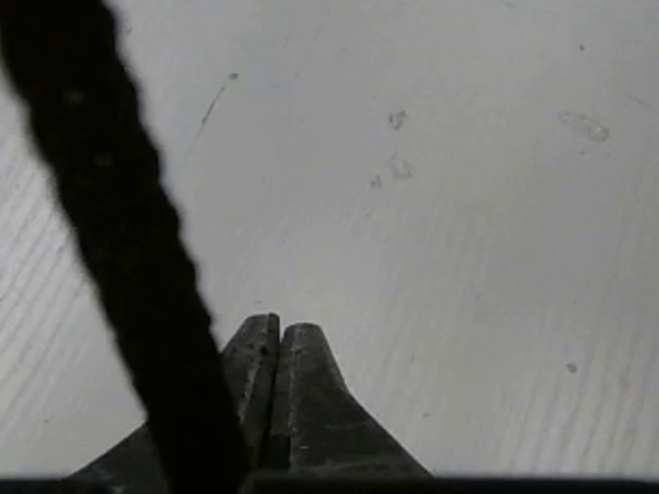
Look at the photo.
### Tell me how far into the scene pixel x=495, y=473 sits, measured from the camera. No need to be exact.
20 centimeters.

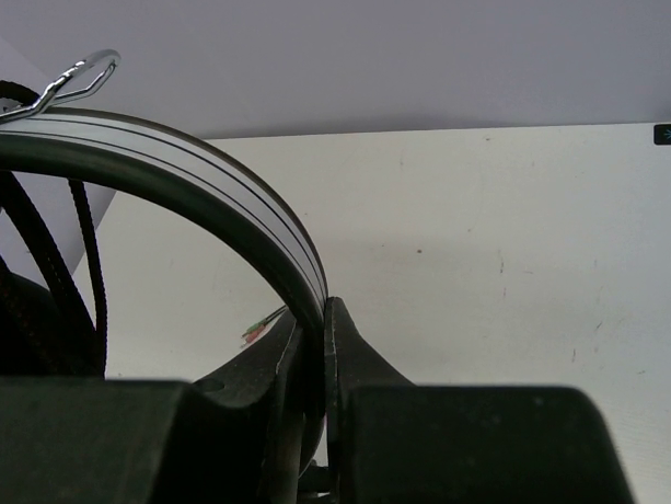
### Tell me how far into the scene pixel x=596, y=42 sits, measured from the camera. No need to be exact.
50 centimeters.

